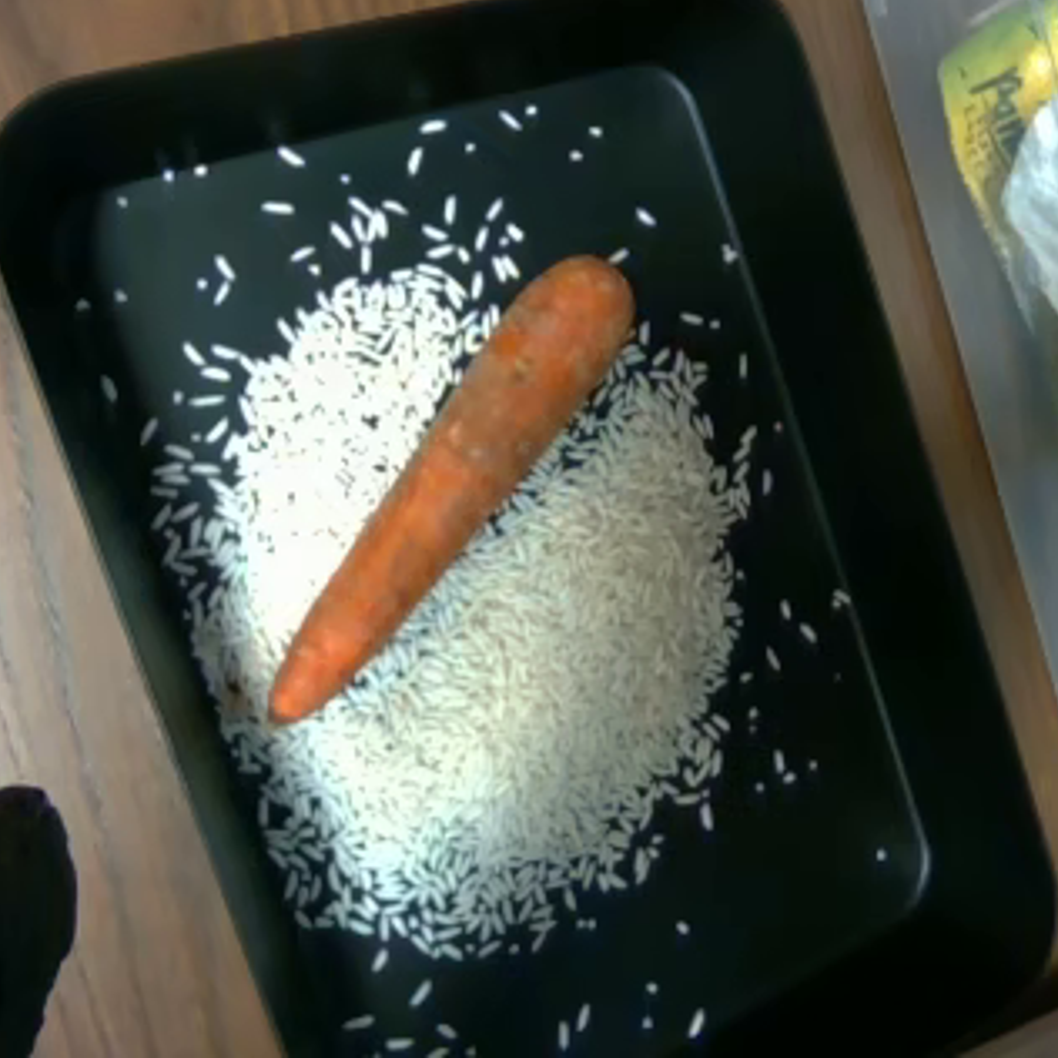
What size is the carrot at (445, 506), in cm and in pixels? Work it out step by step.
Actual span ≈ 12.4 cm
Opposite edges: (307, 714), (606, 265)
Span in pixels = √((606 - 307)² + (714 - 265)²) = 539 px
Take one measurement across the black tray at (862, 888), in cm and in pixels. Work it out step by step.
Actual span ≈ 19.1 cm
Opposite edges: (146, 672), (914, 437)
Span in pixels = √((914 - 146)² + (672 - 437)²) = 803 px
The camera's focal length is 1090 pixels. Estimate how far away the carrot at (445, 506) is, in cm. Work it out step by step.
Distance = focal length × actual span / span in pixels = 1090 × 12.4 / 539 = 25.1 cm
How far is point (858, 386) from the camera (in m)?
0.28
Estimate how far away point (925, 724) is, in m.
0.30
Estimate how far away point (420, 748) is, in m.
0.26
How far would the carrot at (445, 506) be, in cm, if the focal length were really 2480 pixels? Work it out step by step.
Distance = focal length × actual span / span in pixels = 2480 × 12.4 / 539 = 57.1 cm
